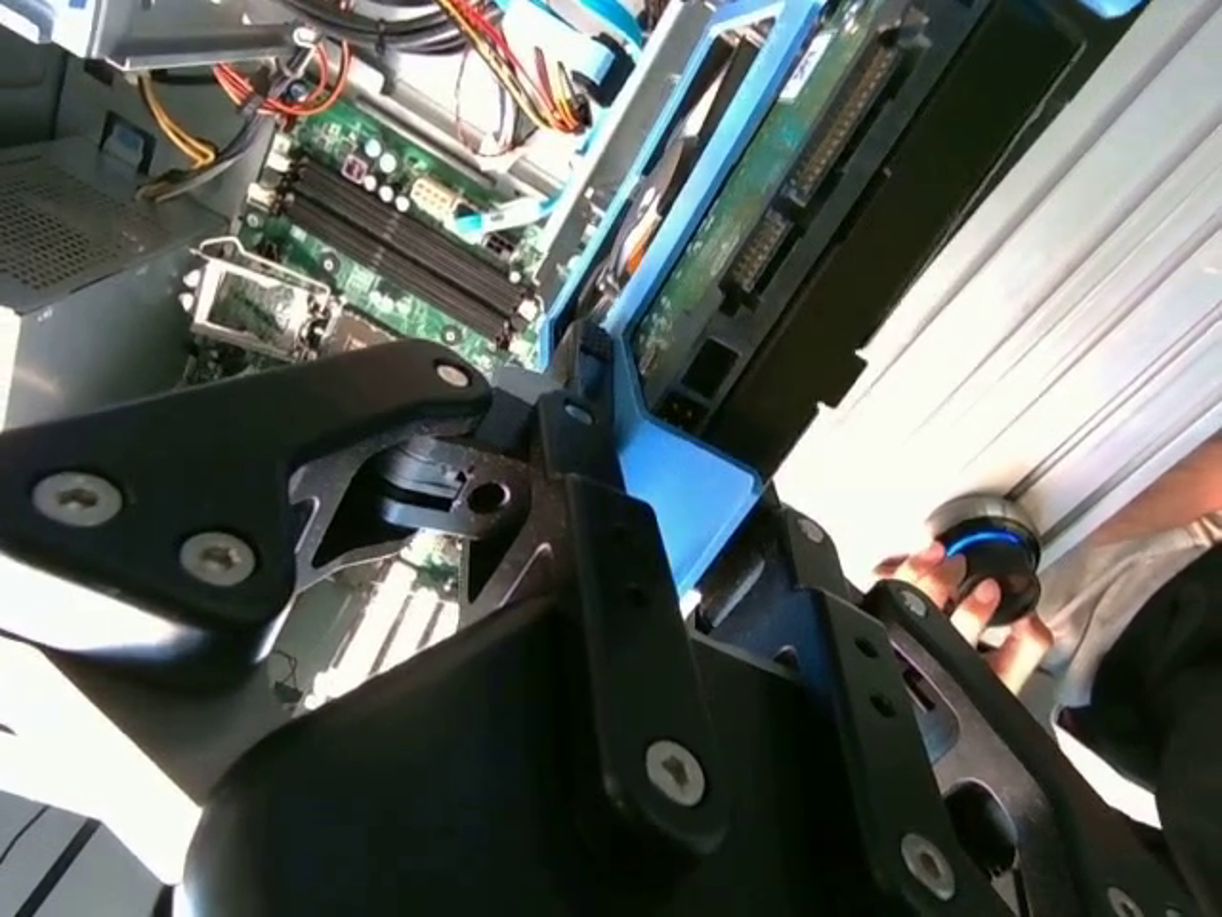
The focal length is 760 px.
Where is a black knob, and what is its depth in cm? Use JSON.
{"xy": [982, 530], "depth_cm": 44.1}
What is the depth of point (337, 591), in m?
0.459
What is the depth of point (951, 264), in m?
0.394
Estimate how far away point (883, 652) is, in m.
0.096
